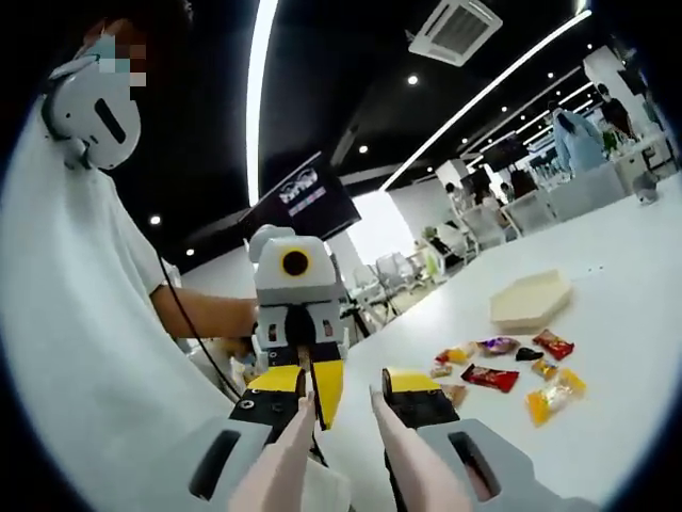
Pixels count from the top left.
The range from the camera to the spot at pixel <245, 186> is 124.4 inches.
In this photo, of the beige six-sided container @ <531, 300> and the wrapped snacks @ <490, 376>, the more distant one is the beige six-sided container.
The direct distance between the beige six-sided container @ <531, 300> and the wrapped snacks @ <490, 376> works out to 9.6 inches.
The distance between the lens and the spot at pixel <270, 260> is 7.8 inches.
